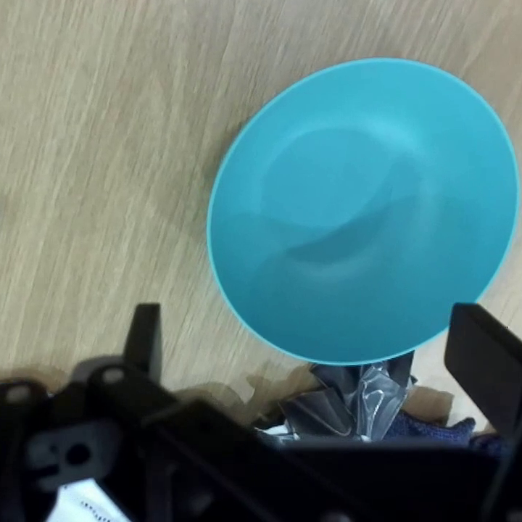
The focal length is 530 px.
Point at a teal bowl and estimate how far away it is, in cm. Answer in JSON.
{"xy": [364, 204], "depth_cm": 35.9}
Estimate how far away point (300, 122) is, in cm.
32.8
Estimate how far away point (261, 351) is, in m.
0.390
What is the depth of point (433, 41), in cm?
33.9
